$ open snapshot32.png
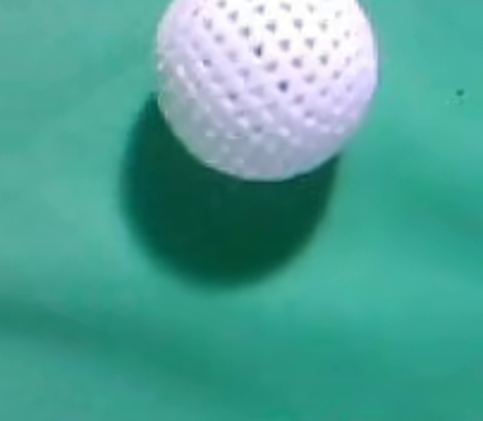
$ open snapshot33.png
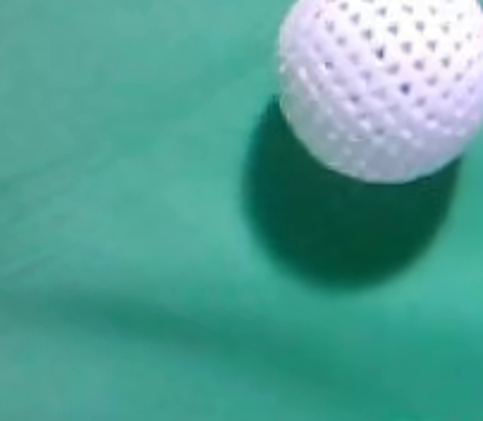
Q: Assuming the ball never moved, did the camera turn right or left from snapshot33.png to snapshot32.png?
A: Right
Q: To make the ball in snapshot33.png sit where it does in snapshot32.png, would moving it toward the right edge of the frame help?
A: No
